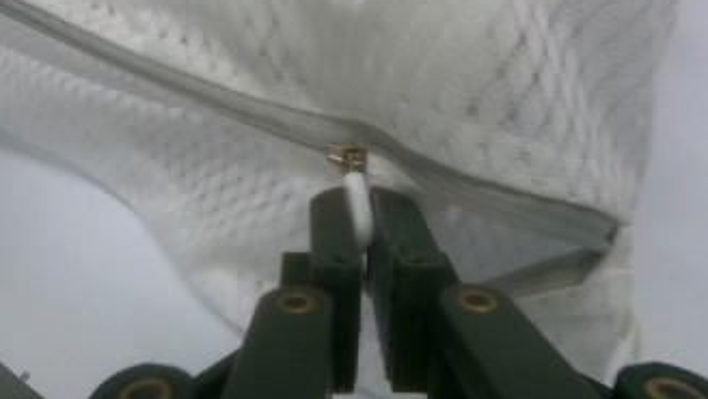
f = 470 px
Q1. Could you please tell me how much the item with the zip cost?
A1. Sorry, the photo can't show that.

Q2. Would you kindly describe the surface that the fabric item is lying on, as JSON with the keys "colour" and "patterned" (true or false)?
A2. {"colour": "white", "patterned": false}

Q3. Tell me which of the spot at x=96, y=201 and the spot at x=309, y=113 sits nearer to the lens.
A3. The spot at x=309, y=113.

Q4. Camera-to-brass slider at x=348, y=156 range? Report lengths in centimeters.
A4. About 11.2 centimetres.

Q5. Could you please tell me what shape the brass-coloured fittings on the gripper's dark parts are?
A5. They are round, like small rings.

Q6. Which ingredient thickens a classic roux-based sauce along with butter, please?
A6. Flour.

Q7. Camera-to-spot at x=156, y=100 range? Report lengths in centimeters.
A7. About 14.6 centimetres.

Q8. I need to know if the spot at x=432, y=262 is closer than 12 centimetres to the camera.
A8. Yes.

